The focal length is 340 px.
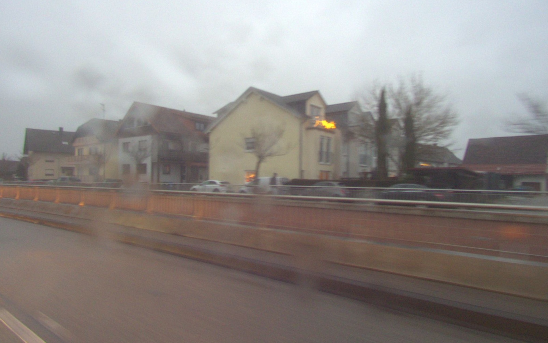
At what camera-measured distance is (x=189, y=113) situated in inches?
1837

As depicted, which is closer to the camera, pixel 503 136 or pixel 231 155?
pixel 231 155

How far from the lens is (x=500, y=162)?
181 feet

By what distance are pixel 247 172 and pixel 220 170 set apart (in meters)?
3.30

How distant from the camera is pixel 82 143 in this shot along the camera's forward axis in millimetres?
48514

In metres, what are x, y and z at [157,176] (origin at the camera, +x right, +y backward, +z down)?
(-13.21, -37.88, 0.58)

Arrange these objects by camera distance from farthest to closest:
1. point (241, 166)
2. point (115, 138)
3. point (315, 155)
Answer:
point (115, 138) > point (241, 166) > point (315, 155)

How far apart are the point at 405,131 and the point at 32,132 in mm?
71534

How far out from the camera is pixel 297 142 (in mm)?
27711

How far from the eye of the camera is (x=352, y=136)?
3224 centimetres

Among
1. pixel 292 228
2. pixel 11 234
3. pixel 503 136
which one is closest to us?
pixel 11 234

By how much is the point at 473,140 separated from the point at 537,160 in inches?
390

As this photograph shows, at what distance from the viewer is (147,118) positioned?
126 feet

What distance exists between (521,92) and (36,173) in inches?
2928

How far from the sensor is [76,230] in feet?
31.0

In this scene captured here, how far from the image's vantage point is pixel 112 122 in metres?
50.9

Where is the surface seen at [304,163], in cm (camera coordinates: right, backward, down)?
(250, -2826, -64)

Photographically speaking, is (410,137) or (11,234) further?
(410,137)

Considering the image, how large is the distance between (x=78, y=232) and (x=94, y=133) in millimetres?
41670

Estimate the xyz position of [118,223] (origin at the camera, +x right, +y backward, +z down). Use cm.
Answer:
(-449, -953, 146)

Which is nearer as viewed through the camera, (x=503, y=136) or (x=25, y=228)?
(x=25, y=228)

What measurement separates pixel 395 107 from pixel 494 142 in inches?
1567

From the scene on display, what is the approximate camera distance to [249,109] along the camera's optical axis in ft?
100
